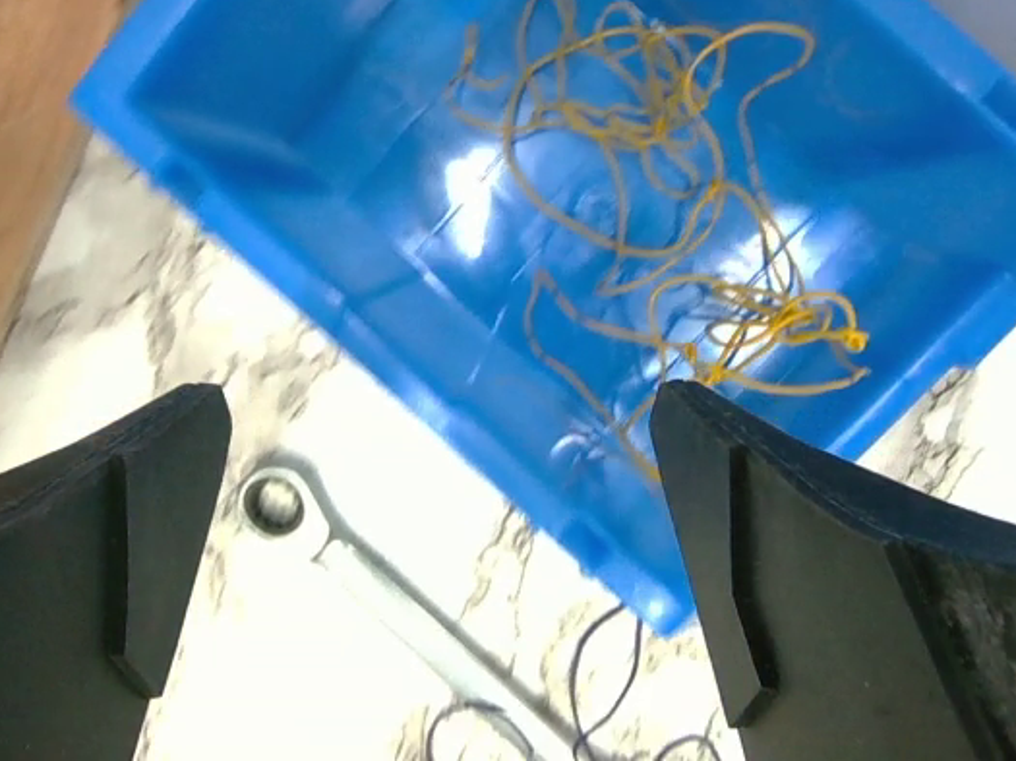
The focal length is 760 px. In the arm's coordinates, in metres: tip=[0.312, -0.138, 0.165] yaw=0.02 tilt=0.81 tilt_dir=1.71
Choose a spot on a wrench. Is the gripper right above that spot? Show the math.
Wrench: pixel (291, 510)
Where the gripper would land: (498, 327)
Offset right in the image ≈ -0.085 m
Offset up in the image ≈ -0.075 m
Image right, in the arm's axes = (cos(yaw), sin(yaw)) = (cos(0.02), sin(0.02)) = (1.000, 0.020)
Image up, in the arm's axes = (-sin(yaw), cos(yaw)) = (-0.020, 1.000)
Move = offset right × image right + offset up × image up = -0.085 × (1.000, 0.020) + (-0.075) × (-0.020, 1.000) = (-0.084, -0.077) m
New position = tip + move = (0.312, -0.138) + (-0.084, -0.077) = (0.228, -0.215) m
Distance to move = √((-0.084)² + (-0.077)²) = 0.114 m
Lined up (within 0.02 m)? 0.114 ≥ 0.02, so no
